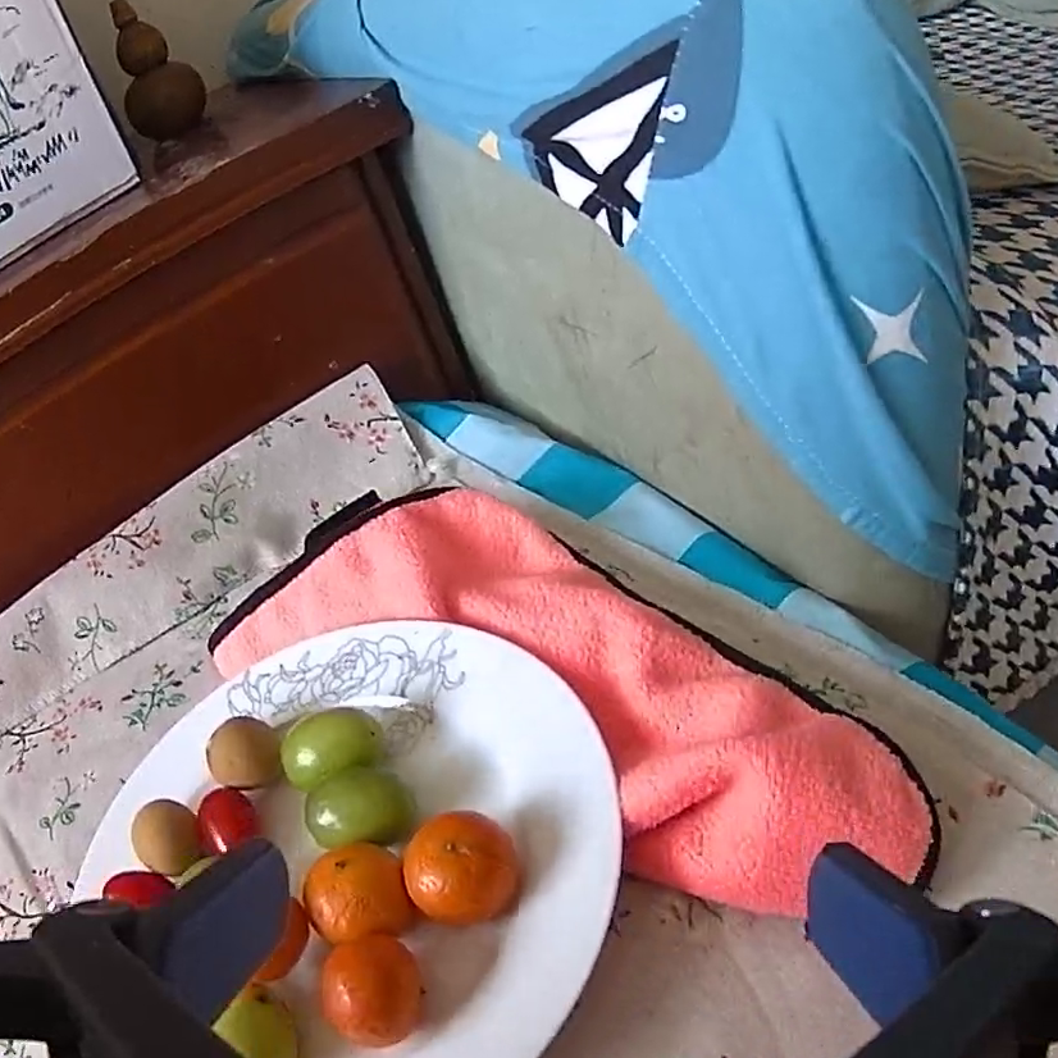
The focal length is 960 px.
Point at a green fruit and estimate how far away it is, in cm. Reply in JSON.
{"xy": [328, 743], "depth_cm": 30.5}
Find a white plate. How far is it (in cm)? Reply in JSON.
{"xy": [484, 726], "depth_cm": 31.4}
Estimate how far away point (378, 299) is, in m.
0.498
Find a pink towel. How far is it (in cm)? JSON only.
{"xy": [740, 778], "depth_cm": 25.0}
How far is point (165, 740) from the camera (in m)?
0.355
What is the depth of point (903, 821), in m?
0.239
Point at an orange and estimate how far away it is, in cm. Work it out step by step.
Pixel: (456, 858)
Endpoints: (402, 867), (519, 867)
Span in the image = 519 - 402 = 117 px
True span ≈ 3.3 cm
Depth = focal length * true span / span in the image = 960 * 3.3 / 117 = 27.1 cm
